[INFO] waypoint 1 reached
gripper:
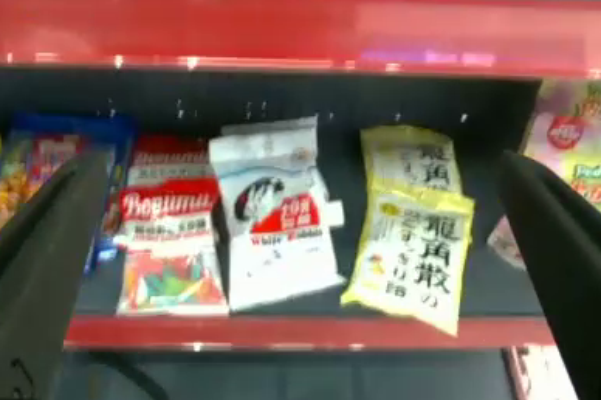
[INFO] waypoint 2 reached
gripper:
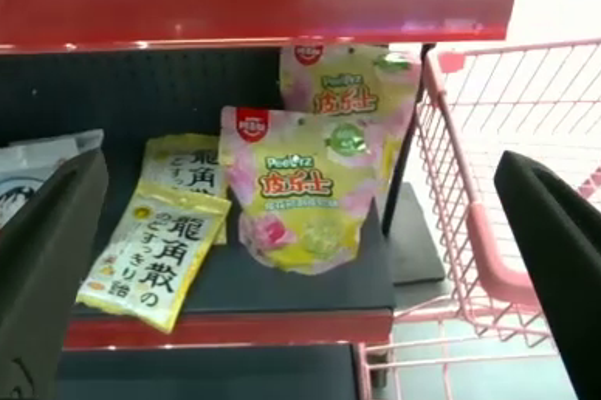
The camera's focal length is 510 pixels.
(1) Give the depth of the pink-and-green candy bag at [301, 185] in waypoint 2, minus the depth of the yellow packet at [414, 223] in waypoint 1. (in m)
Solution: -0.091 meters.
